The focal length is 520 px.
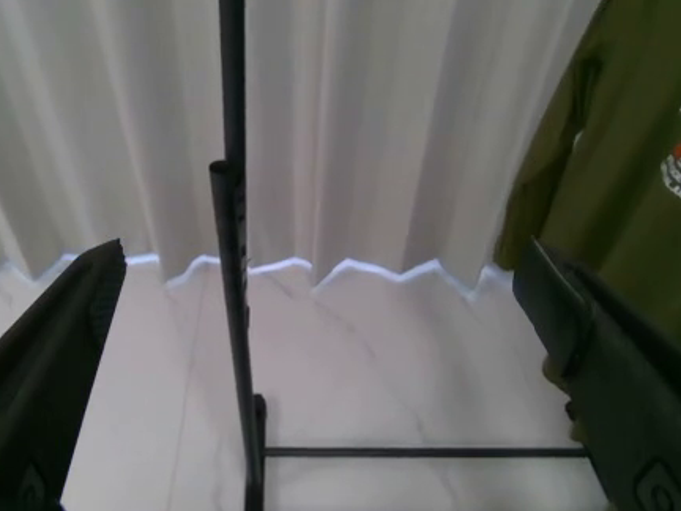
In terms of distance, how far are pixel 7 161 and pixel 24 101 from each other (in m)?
0.17

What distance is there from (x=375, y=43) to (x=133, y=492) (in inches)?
40.47

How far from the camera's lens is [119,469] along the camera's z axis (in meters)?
0.99

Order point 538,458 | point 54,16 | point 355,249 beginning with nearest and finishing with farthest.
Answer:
point 54,16 < point 538,458 < point 355,249

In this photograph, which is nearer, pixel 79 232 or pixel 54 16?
pixel 54 16

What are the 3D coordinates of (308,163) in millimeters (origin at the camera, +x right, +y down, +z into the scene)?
(-82, -222, 1233)

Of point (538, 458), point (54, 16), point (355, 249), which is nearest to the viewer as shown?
point (54, 16)

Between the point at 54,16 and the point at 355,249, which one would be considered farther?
the point at 355,249

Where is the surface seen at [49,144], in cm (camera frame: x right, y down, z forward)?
(-67.9, -26.1, 111.4)

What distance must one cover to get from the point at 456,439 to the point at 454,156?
2.111ft

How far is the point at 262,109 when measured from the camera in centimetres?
113.2

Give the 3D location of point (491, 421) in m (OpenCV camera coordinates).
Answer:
(0.327, 0.369, 1.159)

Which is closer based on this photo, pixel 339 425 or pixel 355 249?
pixel 339 425

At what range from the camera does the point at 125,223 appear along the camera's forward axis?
4.232 feet

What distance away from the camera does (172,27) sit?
3.273 feet

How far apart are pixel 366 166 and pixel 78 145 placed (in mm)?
684

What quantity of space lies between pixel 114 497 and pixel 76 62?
890 mm

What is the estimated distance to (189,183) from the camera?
124.6 centimetres

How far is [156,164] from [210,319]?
16.50 inches

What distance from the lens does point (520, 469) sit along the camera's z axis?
1085mm

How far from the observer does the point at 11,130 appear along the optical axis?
1.08 meters

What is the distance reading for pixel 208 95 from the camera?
110.2 cm

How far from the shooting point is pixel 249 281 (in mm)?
1421
